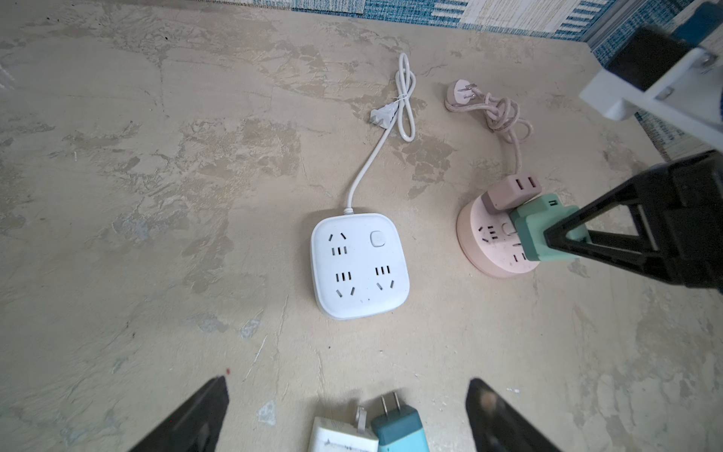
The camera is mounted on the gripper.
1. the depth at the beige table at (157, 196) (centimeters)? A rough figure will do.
About 28 centimeters.
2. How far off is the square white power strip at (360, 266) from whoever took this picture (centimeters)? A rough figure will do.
About 26 centimeters.
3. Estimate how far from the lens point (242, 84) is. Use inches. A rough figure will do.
About 14 inches.
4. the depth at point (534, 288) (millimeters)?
About 321 millimeters.
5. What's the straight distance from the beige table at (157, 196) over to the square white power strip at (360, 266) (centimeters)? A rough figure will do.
About 23 centimeters.
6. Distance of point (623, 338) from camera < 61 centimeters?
Yes.
